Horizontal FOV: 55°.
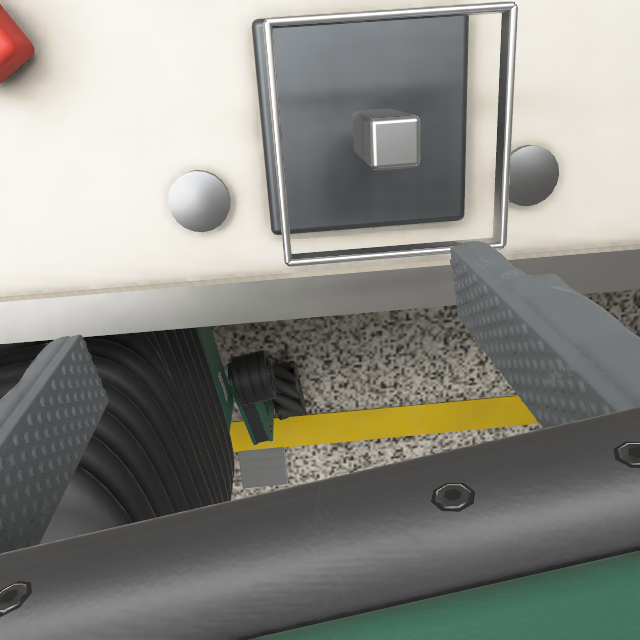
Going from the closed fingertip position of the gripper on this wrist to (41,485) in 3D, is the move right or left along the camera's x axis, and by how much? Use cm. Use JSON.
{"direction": "left", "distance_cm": 4.9}

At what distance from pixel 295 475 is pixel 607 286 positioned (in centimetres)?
113.9

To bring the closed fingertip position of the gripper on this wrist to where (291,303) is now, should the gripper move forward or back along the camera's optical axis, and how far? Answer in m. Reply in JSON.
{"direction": "forward", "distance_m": 0.239}

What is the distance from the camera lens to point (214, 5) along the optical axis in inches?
14.36

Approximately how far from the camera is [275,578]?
0.204ft

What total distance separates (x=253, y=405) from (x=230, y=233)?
720 millimetres

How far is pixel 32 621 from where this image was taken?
0.06 metres

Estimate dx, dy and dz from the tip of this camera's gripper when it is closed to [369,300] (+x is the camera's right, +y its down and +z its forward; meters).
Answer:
(0.048, -0.015, 0.242)

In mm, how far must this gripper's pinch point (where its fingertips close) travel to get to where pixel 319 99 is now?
233

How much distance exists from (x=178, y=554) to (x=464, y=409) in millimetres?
1416

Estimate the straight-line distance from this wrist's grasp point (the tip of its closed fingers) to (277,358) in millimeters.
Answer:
1174

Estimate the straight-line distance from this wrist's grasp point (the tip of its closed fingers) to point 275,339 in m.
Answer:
1.16

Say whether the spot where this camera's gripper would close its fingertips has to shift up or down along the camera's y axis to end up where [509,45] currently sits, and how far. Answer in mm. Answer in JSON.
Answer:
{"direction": "up", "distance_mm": 127}

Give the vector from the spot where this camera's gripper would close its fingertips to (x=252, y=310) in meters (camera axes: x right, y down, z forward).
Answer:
(-0.033, -0.008, 0.239)

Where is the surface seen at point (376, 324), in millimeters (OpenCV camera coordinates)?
(124, 10, 1340)

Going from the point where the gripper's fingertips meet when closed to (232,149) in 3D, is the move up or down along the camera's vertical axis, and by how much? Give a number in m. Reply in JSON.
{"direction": "up", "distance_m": 0.112}

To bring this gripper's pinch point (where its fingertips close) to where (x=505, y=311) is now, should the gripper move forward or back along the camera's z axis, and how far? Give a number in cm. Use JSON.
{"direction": "back", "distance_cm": 4.9}

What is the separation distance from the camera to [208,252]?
41.9 cm

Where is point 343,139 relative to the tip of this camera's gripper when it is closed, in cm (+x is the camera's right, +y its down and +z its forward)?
(2.8, -11.5, 19.8)

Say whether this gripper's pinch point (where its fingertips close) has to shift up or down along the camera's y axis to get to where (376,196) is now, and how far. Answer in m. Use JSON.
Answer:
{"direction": "up", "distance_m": 0.082}
